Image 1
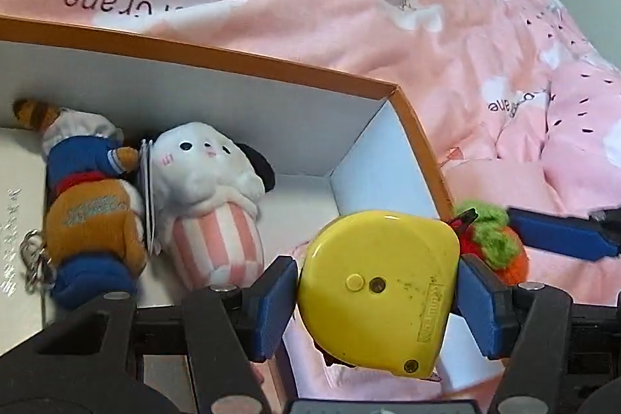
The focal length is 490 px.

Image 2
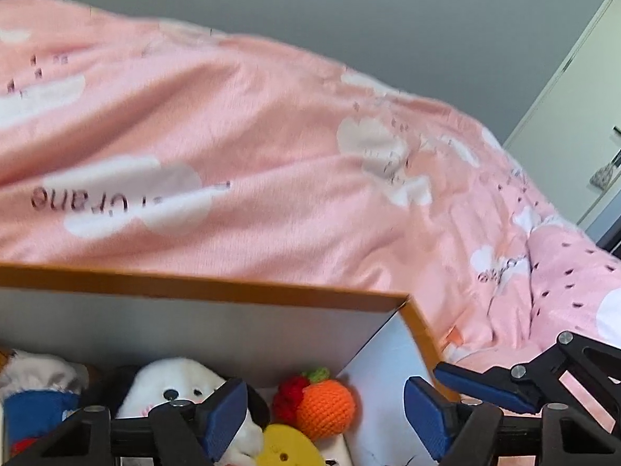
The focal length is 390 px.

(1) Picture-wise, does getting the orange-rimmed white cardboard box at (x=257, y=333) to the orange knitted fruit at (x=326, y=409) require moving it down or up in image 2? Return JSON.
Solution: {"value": "down"}
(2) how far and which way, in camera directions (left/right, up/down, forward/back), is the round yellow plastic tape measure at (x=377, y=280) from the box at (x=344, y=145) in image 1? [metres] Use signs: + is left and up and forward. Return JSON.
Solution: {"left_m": -0.03, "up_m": -0.04, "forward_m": -0.26}
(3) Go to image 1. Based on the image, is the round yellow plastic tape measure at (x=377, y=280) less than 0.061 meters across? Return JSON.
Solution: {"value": true}
